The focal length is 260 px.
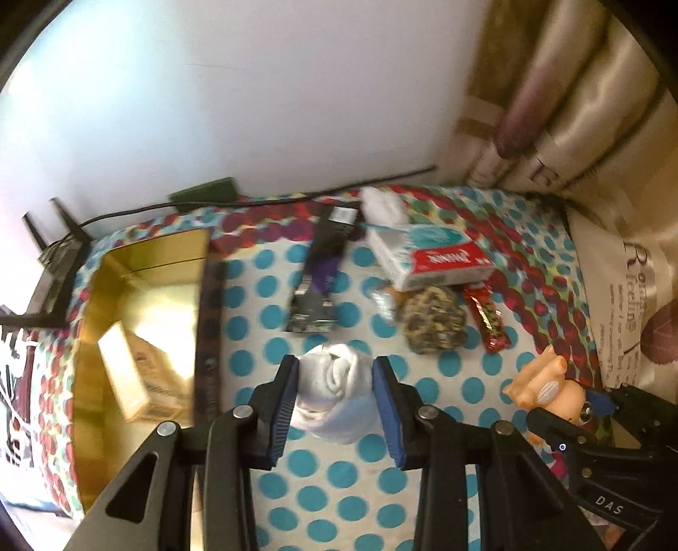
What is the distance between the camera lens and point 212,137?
0.766ft

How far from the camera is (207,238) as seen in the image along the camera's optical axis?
0.686ft

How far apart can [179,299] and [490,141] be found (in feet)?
1.32

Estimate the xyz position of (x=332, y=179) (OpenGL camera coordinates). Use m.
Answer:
(-0.003, 0.143, -0.309)

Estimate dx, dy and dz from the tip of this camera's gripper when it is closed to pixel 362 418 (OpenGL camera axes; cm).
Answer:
(1.5, -3.5, -0.1)

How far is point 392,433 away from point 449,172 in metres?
0.33

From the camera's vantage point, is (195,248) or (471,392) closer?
(471,392)

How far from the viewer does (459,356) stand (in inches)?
8.24

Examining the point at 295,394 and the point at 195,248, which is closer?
the point at 295,394

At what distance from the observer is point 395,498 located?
15.5cm

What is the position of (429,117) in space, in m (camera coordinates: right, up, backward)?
(0.110, 0.203, -0.238)

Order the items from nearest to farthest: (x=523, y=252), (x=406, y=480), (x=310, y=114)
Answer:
1. (x=406, y=480)
2. (x=310, y=114)
3. (x=523, y=252)

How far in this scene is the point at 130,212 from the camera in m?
0.29

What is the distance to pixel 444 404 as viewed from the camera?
0.19 metres

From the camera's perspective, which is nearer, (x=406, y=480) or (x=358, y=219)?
(x=406, y=480)

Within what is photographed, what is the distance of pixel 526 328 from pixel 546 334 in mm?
36

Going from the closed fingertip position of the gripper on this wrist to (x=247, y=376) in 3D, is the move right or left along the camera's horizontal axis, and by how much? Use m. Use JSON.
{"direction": "left", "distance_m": 0.075}

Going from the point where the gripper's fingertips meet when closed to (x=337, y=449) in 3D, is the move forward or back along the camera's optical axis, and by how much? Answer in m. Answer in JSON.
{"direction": "forward", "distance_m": 0.047}

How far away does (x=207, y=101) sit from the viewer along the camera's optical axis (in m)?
0.19

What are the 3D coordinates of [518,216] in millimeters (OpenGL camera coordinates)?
(265, 110, -296)

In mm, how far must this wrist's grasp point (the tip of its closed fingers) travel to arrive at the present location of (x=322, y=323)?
78

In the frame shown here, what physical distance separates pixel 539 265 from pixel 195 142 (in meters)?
0.44

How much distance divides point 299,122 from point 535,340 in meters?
0.34

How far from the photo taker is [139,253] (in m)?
0.23

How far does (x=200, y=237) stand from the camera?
0.22 m

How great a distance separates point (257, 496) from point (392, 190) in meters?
0.36

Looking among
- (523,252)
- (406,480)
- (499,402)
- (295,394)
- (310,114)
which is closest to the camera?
(295,394)
